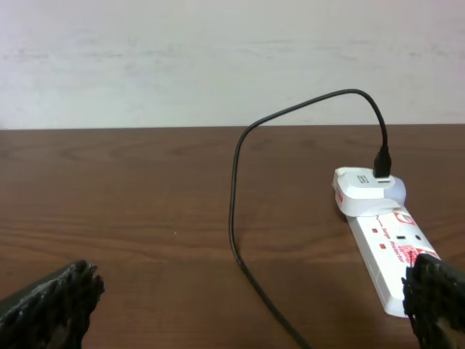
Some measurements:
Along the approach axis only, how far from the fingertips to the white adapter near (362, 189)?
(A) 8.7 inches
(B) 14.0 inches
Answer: A
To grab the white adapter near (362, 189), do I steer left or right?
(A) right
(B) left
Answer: A
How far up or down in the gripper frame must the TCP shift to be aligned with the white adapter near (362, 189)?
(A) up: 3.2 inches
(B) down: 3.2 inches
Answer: B
